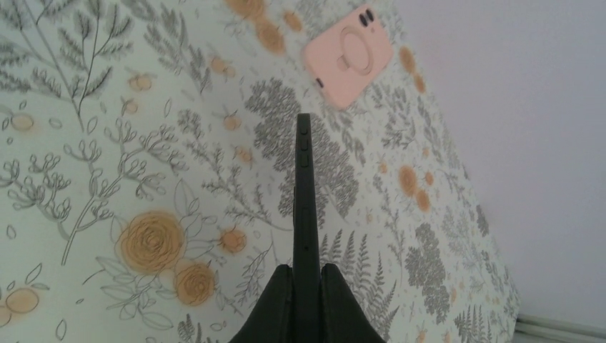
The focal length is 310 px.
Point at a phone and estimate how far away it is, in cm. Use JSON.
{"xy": [348, 53], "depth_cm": 33.6}
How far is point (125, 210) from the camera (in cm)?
18.9
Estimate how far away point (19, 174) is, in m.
0.161
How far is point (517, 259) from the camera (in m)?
0.539
